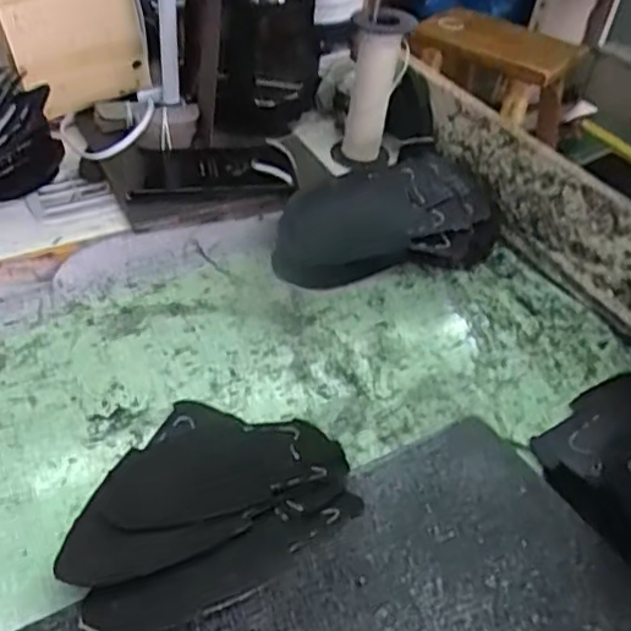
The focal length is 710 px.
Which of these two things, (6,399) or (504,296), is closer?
(6,399)

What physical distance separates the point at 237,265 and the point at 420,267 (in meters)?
0.163

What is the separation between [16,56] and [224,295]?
0.340 metres

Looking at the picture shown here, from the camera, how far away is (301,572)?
403mm

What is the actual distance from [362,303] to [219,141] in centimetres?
22.6

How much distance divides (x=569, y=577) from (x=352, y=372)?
204 millimetres

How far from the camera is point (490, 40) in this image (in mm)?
1541

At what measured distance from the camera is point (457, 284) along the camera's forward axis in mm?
636

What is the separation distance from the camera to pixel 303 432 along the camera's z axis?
499 millimetres

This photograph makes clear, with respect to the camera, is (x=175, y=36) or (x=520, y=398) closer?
(x=520, y=398)

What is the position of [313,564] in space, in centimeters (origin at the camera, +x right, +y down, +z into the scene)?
(-0.2, 14.0, 40.7)

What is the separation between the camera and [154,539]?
0.402 m

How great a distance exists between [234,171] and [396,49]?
0.180m

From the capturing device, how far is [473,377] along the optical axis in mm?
563

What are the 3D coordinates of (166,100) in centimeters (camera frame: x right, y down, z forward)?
(-14.6, -21.1, 68.1)

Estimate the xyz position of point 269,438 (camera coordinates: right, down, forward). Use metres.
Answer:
(-0.032, 0.083, 0.486)

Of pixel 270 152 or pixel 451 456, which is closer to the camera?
pixel 451 456

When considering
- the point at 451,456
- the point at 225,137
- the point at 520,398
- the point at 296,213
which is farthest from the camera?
the point at 225,137

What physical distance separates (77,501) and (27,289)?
0.214 m

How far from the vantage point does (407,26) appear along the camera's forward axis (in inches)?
24.67

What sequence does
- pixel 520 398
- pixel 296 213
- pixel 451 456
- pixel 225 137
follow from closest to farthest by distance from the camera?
pixel 451 456, pixel 520 398, pixel 296 213, pixel 225 137

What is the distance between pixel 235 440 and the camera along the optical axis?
1.583ft

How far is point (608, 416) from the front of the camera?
51.2 cm
